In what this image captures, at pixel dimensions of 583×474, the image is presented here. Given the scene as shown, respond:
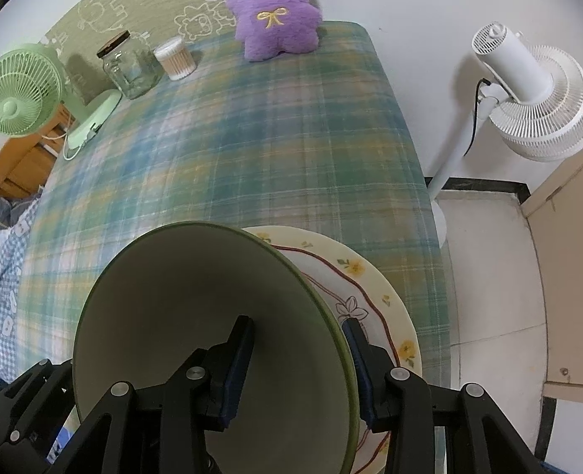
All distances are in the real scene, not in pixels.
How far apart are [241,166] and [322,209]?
0.332 ft

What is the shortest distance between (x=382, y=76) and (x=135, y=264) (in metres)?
0.354

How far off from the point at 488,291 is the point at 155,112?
1.183 metres

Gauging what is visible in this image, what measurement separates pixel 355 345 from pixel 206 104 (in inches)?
14.09

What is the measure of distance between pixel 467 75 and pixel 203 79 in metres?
0.611

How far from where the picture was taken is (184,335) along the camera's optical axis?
122 millimetres

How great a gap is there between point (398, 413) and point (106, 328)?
5.12 inches

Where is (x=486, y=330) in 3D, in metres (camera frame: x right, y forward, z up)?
(0.764, 0.742, -0.346)

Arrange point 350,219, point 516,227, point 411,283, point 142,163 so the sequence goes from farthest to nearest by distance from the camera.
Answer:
point 516,227 > point 142,163 > point 350,219 > point 411,283

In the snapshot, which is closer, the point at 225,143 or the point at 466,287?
the point at 225,143

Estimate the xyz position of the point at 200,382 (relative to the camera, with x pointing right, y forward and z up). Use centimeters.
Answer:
(-2.9, 6.8, -4.5)

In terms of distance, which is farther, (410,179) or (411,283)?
(410,179)

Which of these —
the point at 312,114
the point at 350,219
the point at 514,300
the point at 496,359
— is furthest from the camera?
the point at 514,300

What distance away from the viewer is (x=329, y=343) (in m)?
0.066

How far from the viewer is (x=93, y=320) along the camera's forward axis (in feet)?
0.304

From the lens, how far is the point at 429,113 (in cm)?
59.5

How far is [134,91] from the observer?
377 millimetres

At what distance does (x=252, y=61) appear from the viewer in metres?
0.344

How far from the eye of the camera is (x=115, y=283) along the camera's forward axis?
0.327 ft

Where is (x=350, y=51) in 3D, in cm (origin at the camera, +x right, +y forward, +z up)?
(9.0, 32.0, 29.4)

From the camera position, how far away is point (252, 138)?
27.4cm

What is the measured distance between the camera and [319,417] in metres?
0.082

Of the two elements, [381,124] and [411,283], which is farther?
[381,124]
